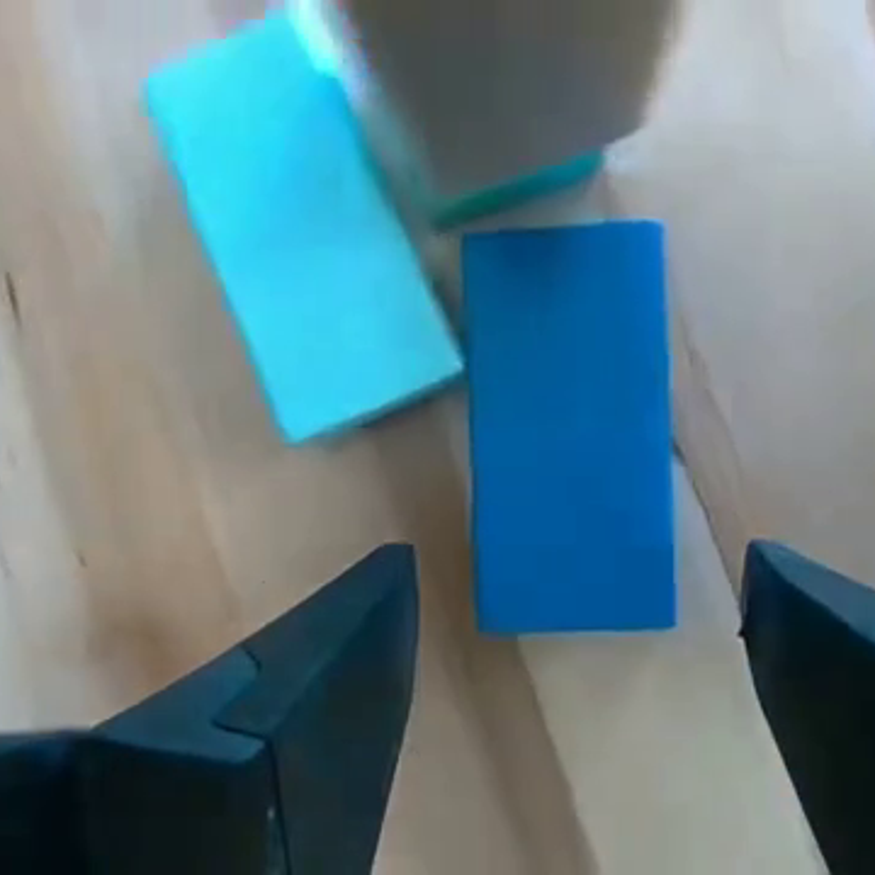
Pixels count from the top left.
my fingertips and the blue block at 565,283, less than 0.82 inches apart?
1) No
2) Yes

1

